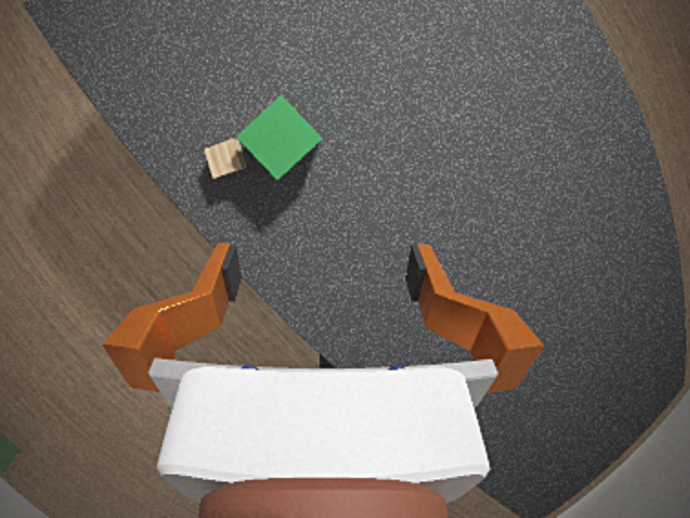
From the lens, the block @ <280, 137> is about 33 cm away.
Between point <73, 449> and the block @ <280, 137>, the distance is 272 cm.
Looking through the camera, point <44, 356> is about 140 cm away.
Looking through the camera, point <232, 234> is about 42 cm away.
